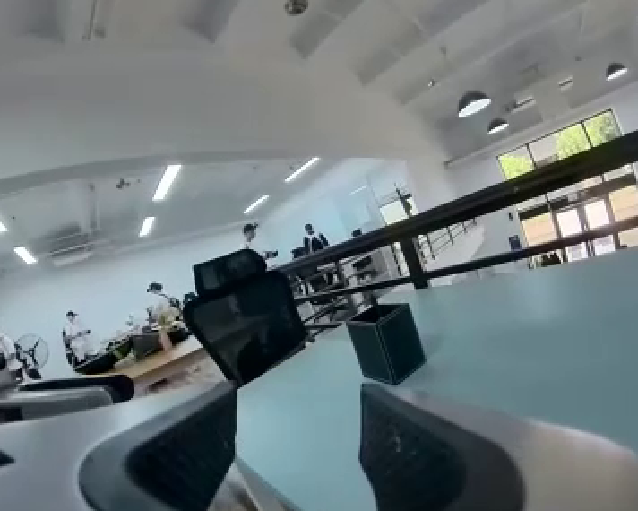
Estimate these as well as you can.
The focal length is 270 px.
- closest between the spot at (448, 77) and the spot at (348, 29): the spot at (348, 29)
- the spot at (506, 79) distance to camera: 16 feet
- farther from camera (the spot at (319, 60) vs the spot at (409, 253)): the spot at (319, 60)
- the spot at (336, 201) or the spot at (343, 110) farther away: the spot at (336, 201)
